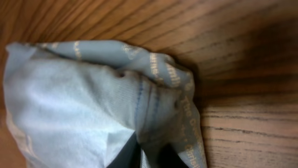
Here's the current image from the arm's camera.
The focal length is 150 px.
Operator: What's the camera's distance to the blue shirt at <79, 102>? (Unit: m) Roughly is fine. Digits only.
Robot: 0.11
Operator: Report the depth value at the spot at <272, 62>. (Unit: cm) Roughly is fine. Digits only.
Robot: 8
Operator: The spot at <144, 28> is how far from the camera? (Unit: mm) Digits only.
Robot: 106
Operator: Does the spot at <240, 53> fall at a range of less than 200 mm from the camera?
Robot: Yes.
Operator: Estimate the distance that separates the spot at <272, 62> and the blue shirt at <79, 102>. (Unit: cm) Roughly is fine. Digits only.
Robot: 12
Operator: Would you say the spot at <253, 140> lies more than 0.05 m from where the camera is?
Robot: Yes.
